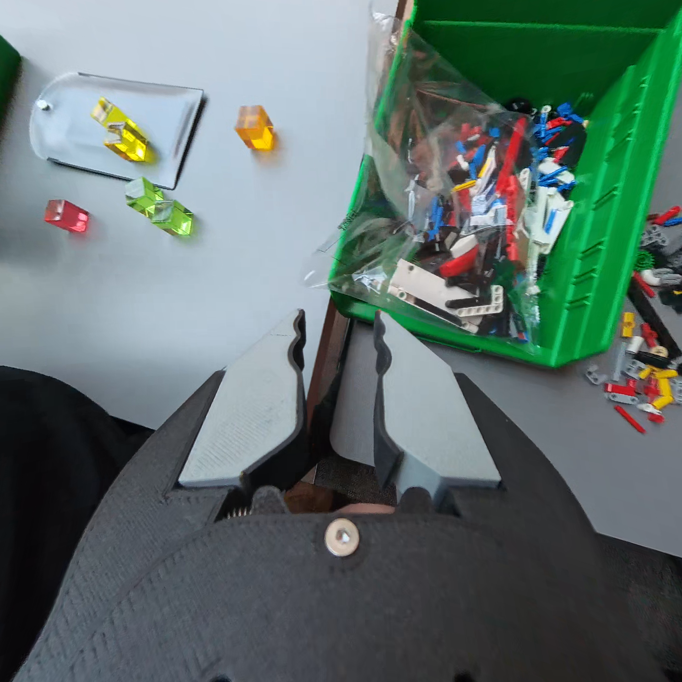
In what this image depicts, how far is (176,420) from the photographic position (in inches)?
3.00

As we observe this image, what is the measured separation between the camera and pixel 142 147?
0.313 m

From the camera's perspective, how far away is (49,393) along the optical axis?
282 millimetres

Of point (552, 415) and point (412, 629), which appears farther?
point (552, 415)

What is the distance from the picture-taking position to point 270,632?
0.131 ft

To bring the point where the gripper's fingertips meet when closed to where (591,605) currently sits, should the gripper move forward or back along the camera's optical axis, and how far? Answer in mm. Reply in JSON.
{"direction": "back", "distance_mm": 107}

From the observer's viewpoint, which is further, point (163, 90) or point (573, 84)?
point (163, 90)

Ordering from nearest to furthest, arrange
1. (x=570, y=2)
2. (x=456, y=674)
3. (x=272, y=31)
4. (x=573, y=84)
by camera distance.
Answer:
(x=456, y=674)
(x=570, y=2)
(x=573, y=84)
(x=272, y=31)

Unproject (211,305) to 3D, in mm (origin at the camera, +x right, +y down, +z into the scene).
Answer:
(-131, -36, 288)

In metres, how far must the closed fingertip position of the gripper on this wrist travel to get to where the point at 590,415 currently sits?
0.295

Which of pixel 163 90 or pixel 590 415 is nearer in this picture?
pixel 590 415

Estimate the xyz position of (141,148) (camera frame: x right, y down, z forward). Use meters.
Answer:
(-0.217, -0.209, 0.311)

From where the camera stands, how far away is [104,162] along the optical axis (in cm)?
33.3

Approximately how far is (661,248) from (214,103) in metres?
0.484

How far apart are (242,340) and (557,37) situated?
39.6 cm

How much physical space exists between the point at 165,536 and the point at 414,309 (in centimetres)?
22.9

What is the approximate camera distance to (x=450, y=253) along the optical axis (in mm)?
255

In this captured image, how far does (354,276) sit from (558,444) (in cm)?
26.5

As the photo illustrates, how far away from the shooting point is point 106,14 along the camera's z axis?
362 mm

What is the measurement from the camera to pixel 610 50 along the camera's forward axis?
0.252 meters

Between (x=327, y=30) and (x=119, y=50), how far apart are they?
266mm

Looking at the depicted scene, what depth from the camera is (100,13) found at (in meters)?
0.365

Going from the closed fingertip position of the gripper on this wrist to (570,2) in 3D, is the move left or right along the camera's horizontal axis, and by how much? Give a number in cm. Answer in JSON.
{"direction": "right", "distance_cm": 18.7}

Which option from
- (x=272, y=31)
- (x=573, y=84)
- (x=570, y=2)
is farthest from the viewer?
(x=272, y=31)

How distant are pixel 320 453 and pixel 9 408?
28.9 cm

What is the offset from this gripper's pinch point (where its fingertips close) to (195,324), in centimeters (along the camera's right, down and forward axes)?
(-14.6, -0.2, 13.6)

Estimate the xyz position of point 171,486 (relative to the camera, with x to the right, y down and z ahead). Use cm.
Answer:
(-3.6, 3.1, 6.1)
